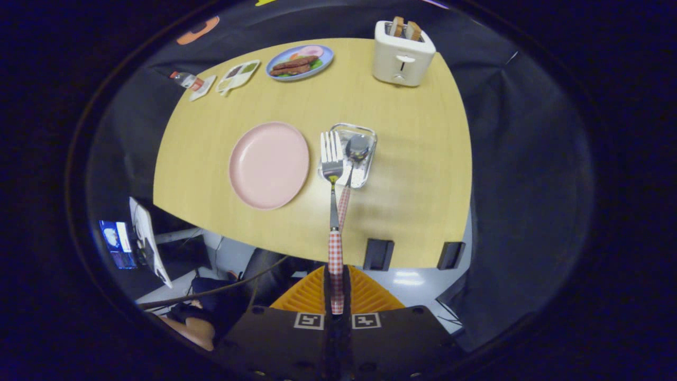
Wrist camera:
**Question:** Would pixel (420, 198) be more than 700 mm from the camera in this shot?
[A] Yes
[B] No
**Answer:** [B]

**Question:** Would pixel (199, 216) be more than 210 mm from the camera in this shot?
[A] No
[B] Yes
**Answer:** [B]

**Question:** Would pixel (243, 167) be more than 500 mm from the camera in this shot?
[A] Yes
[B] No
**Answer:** [B]

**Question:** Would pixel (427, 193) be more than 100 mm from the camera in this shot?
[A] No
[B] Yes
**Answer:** [B]

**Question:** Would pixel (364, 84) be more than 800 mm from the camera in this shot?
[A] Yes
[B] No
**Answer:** [B]

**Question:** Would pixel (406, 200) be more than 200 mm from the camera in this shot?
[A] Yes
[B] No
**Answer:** [A]

